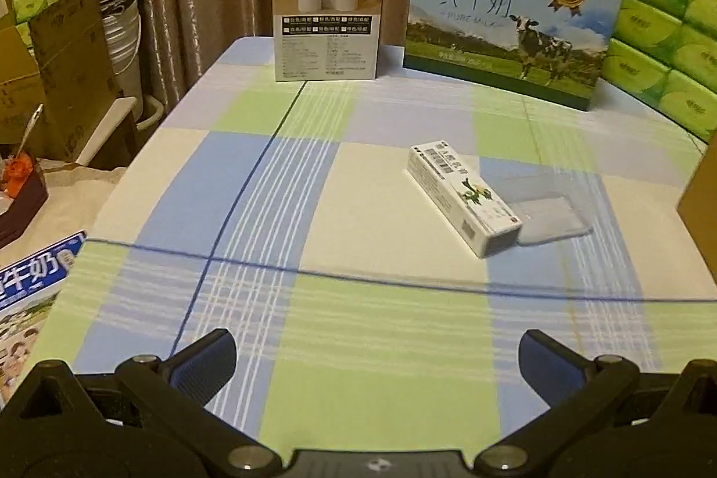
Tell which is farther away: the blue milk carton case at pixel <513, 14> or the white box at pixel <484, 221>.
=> the blue milk carton case
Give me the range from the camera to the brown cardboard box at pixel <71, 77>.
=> 858 mm
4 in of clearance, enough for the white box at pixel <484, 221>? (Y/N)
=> Y
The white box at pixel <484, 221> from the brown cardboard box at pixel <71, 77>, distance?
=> 1081 mm
